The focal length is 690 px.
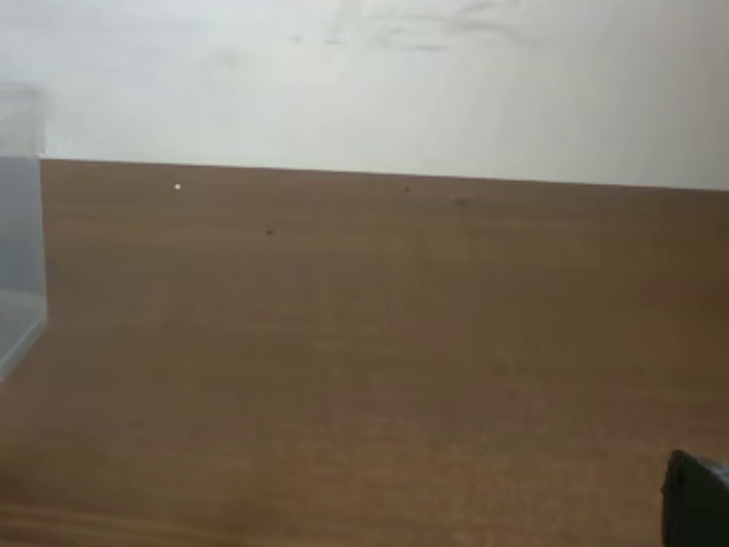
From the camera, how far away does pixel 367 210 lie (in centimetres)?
56.6

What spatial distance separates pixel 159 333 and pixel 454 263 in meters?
0.215

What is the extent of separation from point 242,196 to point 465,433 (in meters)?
0.299

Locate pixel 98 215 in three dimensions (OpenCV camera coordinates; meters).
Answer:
(-0.210, -0.046, 0.518)

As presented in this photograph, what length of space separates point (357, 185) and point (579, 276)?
0.202m

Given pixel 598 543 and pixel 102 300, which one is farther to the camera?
pixel 102 300

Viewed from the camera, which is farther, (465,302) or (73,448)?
(465,302)

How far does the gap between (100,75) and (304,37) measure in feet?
0.594

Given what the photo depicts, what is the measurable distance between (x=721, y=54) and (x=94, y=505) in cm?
58.6

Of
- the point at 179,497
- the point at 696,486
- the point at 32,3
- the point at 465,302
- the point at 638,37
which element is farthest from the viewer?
the point at 638,37

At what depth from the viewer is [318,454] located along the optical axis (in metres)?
0.334

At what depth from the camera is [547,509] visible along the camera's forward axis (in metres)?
0.322

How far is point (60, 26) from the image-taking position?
21.58 inches

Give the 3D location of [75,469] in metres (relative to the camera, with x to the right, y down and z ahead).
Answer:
(-0.135, 0.091, 0.307)

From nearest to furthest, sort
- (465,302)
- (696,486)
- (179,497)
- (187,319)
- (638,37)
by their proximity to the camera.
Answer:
(696,486)
(179,497)
(187,319)
(465,302)
(638,37)

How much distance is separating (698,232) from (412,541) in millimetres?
400

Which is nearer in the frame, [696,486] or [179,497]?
[696,486]

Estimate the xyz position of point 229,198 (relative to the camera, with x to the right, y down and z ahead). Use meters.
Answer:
(-0.113, -0.063, 0.564)

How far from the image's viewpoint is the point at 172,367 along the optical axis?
1.230ft

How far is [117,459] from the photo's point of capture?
315mm

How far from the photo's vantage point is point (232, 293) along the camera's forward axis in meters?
0.443

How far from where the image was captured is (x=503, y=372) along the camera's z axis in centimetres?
40.3

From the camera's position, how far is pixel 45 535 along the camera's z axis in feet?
0.905
